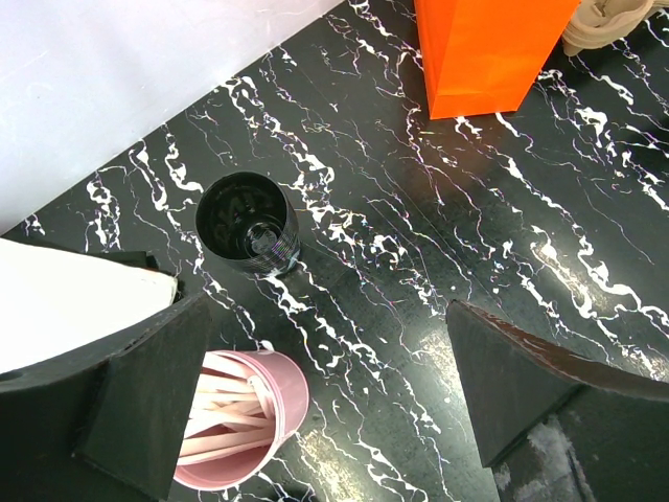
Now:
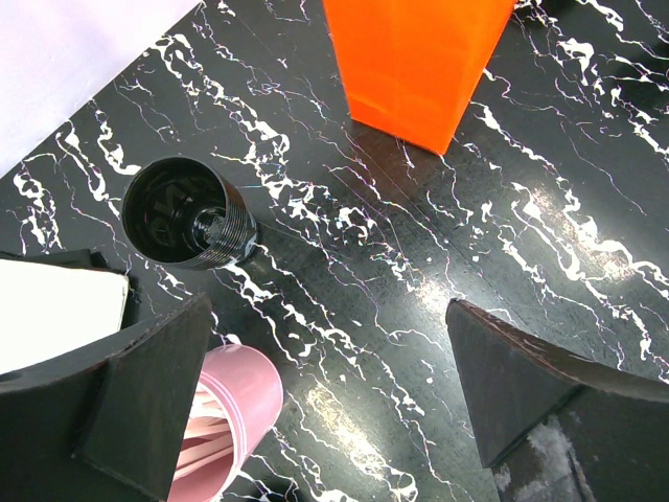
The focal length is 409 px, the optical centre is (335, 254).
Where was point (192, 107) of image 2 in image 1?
[251, 137]
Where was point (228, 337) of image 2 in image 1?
[262, 343]
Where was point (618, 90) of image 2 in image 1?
[628, 153]
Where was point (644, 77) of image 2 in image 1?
[652, 145]
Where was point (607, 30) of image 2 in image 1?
[619, 103]
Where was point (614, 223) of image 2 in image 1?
[624, 269]
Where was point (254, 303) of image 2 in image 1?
[289, 314]
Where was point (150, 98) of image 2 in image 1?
[215, 127]
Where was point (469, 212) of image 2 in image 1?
[492, 249]
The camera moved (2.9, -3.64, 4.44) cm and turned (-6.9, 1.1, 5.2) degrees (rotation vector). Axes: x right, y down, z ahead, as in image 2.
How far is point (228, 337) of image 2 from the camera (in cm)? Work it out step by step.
In image 1: (262, 343)
Lens distortion: small
With the camera's turn undone = (262, 343) rotated by (6.9, -1.1, -5.2) degrees = (261, 299)
Disparity in y = 299 − 337 = -38 px
Pixels from centre = 299 − 254 = 45 px
Depth = (focal length × move down − pixels from centre × move ahead) ÷ disparity = (409 × (-3.64) − 45 × 4.44) ÷ (-38) = (-1488.76 − 199.8) ÷ (-38) = -1688.56 ÷ (-38) = 44.4 cm
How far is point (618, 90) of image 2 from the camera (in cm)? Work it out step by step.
In image 1: (628, 153)
Lens distortion: small
With the camera's turn undone = (628, 153) rotated by (6.9, -1.1, -5.2) degrees = (615, 74)
Disparity in y = 74 − 90 = -16 px
Pixels from centre = 74 − 254 = -180 px
Depth = (focal length × move down − pixels from centre × move ahead) ÷ disparity = (409 × (-3.64) − (-180) × 4.44) ÷ (-16) = (-1488.76 − (-799.2)) ÷ (-16) = -689.56 ÷ (-16) = 43.1 cm
